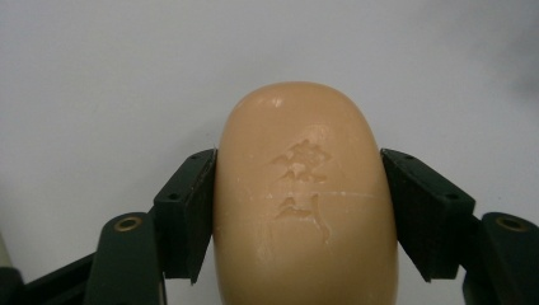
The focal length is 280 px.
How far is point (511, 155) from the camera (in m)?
0.16
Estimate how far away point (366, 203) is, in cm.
7.7
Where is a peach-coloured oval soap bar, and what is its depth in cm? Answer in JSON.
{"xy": [305, 238], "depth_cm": 7.1}
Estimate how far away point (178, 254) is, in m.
0.07
